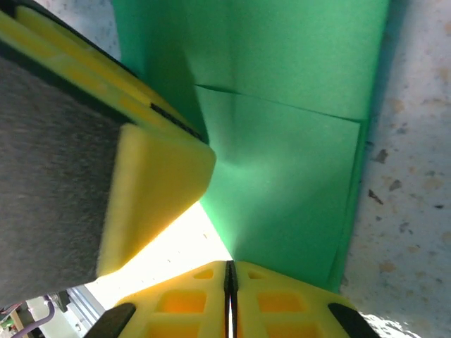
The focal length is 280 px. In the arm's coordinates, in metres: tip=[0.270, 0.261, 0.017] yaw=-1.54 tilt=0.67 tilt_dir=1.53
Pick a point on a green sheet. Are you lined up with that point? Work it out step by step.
Green sheet: at (282, 70)
Where the gripper would land, going straight down: (247, 258)
Gap right in the image: about 0.011 m
Gap up in the image: about 0.065 m
Image right, in the arm's axes = (cos(yaw), sin(yaw)) = (cos(-1.54), sin(-1.54)) = (0.031, -1.000)
Image up, in the arm's axes = (-sin(yaw), cos(yaw)) = (1.000, 0.031)
Move = gap right * image right + gap up * image up = 0.011 * (0.031, -1.000) + 0.065 * (1.000, 0.031) = (0.065, -0.009) m
New position = tip + move = (0.270, 0.261) + (0.065, -0.009) = (0.335, 0.252) m
Length of the move = sqrt(0.065^2 + (-0.009)^2) = 0.066 m
Lined up (within 0.02 m)? 0.066 >= 0.02, so no
